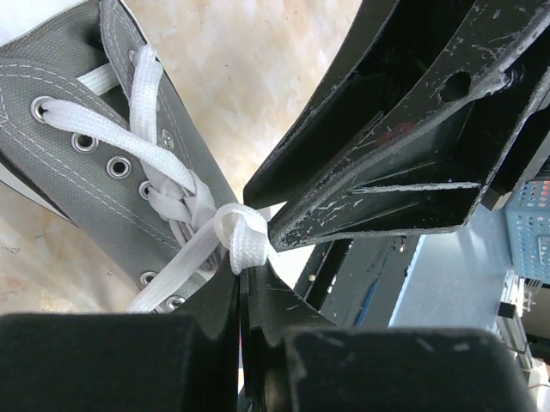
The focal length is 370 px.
Work out how far the small knot @ (241, 234) is from the camera's viewpoint.
0.121 meters
From where this photo was taken, how far away is the spot at pixel (229, 147)?
0.238 meters
In the actual world, the spot at pixel (187, 309) is how far from the spot at pixel (64, 142)?
0.084 meters
What is the depth separation between the spot at pixel (187, 309) and the spot at pixel (64, 142), the farther of the two?
0.044 meters
Could you estimate how far the spot at pixel (344, 171) is from the camera?
0.129 meters
What's the spatial distance between the small knot @ (241, 234) and the spot at pixel (17, 33)?
0.097 meters
Check which of the spot at pixel (430, 290) and the spot at pixel (360, 319) is farther from the camera.
The spot at pixel (430, 290)
How far from the camera would you say the spot at pixel (17, 33) is?
0.112 meters
